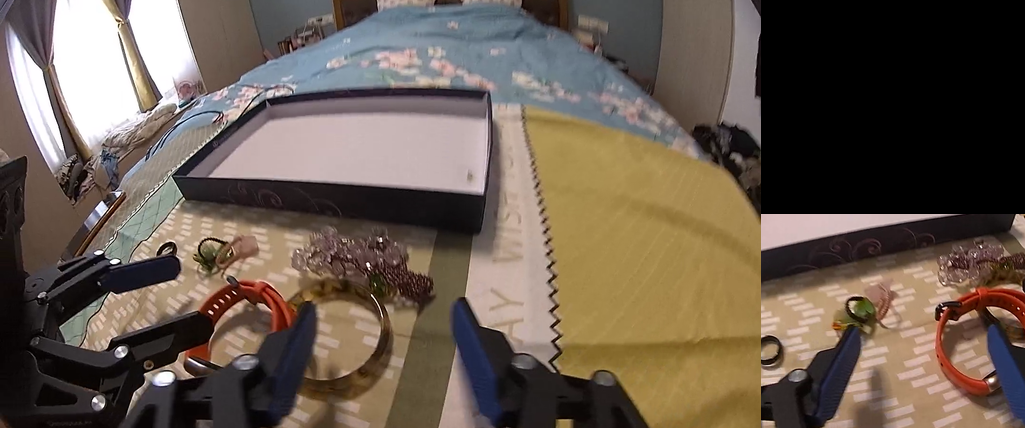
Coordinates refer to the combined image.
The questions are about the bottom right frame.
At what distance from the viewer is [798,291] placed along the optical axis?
0.582 ft

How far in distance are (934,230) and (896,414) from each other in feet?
0.50

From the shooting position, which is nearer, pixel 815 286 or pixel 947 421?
pixel 947 421

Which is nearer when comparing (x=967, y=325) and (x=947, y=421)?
(x=947, y=421)

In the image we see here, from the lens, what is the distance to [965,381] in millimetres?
127

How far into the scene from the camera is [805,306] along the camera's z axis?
0.17m

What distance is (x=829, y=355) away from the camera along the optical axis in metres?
0.09

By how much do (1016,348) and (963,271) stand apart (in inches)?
4.39

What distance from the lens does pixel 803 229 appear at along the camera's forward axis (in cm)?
22.1

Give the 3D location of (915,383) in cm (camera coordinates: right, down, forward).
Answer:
(1.3, 3.7, 13.9)

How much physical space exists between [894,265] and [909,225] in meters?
0.04

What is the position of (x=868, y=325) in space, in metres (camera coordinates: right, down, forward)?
(-0.016, 0.003, 0.161)

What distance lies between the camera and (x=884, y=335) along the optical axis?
0.515ft

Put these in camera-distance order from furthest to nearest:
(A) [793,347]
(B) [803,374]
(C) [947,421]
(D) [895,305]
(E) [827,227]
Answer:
(E) [827,227], (D) [895,305], (A) [793,347], (C) [947,421], (B) [803,374]

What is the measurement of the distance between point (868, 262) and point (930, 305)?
0.219 feet

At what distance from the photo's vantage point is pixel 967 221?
0.648ft

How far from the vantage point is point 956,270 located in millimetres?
188
